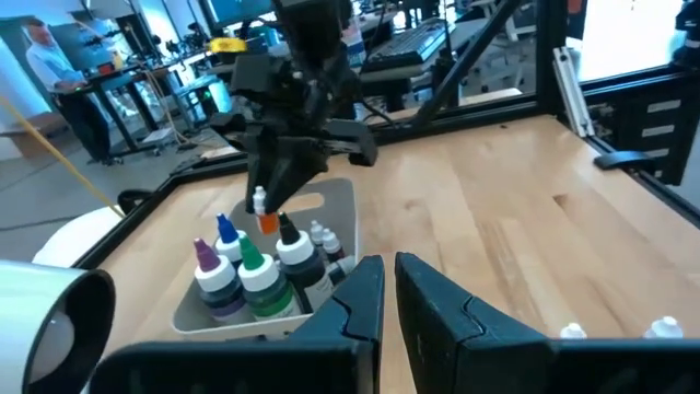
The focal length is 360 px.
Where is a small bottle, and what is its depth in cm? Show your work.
Position in the image: (268, 223)
Endpoints: (259, 187), (270, 233)
Size in pixels = √((270 - 259)² + (233 - 187)²) = 47 px
Physical size ≈ 4.7 cm
Distance from the camera = focal length · physical size / size in pixels = 360 · 4.7 / 47 = 36.0 cm
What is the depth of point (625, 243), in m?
0.330
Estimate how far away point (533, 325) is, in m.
0.281
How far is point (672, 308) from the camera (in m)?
0.266
